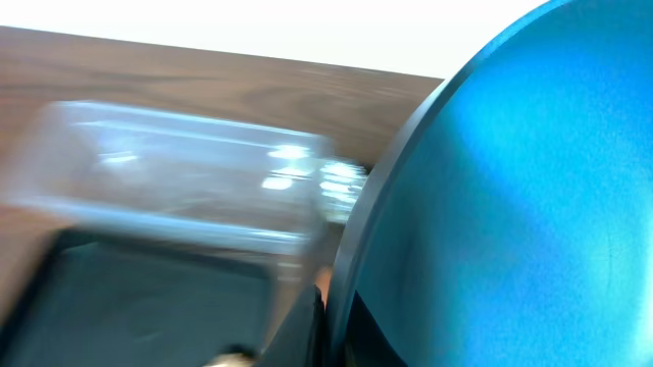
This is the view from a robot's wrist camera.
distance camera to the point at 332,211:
0.443m
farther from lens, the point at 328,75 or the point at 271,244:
The point at 328,75
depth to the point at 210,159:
0.457m
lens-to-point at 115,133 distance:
0.419m
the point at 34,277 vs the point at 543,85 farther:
The point at 34,277
